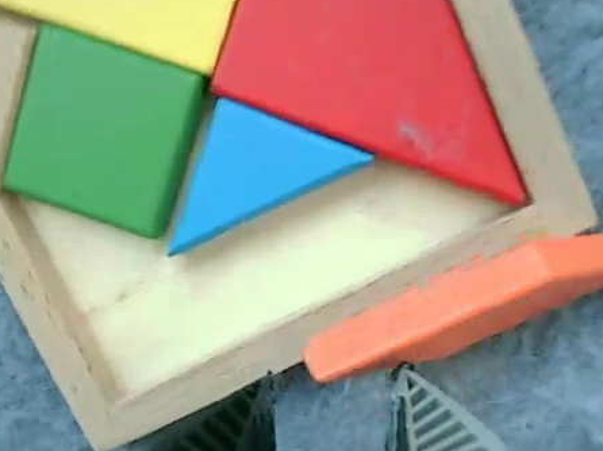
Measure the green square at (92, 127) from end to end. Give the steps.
Actual size: about 3.7 cm
Opposite edges: (20, 103), (186, 159)
Apparent size = sqrt((186 - 20)^2 + (159 - 103)^2) = 175 px
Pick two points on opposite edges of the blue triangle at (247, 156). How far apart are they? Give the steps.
Actual size: about 2.4 cm
Opposite edges: (220, 98), (271, 207)
Apparent size = sqrt((271 - 220)^2 + (207 - 98)^2) = 120 px
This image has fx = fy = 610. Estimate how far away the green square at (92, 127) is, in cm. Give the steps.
Distance = focal length * actual size / apparent size = 610 * 3.7 / 175 = 12.9 cm
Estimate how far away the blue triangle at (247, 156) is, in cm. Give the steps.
Distance = focal length * actual size / apparent size = 610 * 2.4 / 120 = 12.2 cm
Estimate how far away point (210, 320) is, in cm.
14.1
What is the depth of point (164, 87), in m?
0.13
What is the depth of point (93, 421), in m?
0.14
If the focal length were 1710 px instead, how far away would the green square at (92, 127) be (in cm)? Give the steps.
Distance = focal length * actual size / apparent size = 1710 * 3.7 / 175 = 36.2 cm
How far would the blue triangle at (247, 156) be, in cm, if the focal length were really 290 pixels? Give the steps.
Distance = focal length * actual size / apparent size = 290 * 2.4 / 120 = 5.8 cm
